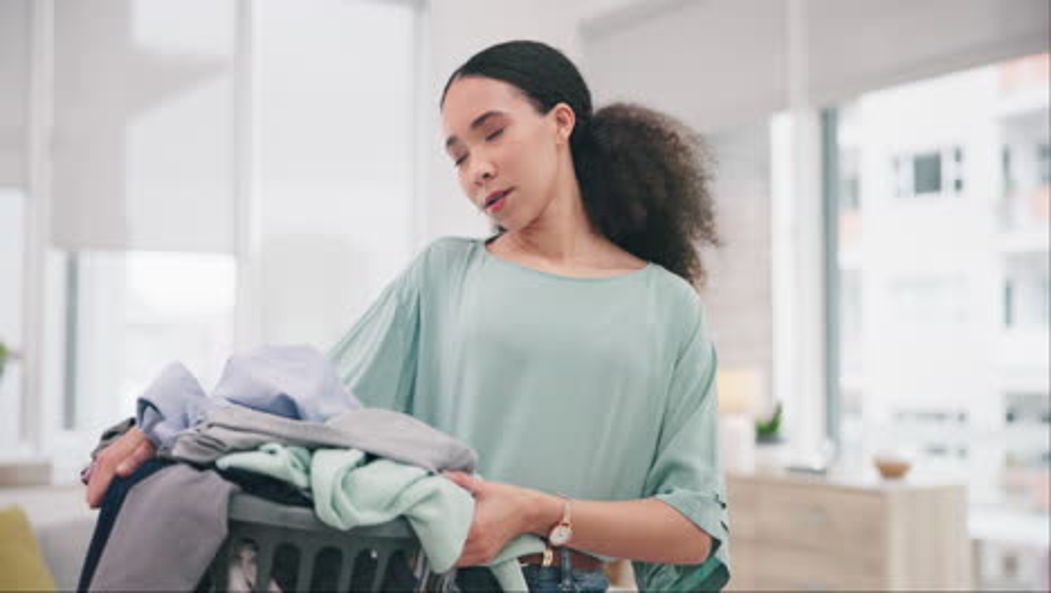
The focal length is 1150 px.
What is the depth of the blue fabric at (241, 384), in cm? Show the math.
Opposite edges: (135, 418), (338, 377)
Real span ~ 16.6 cm
Apparent span = sqrt((338 - 135)**2 + (418 - 377)**2) = 207 px
Depth = focal length * real span / apparent span = 1150 * 16.6 / 207 = 92.2 cm
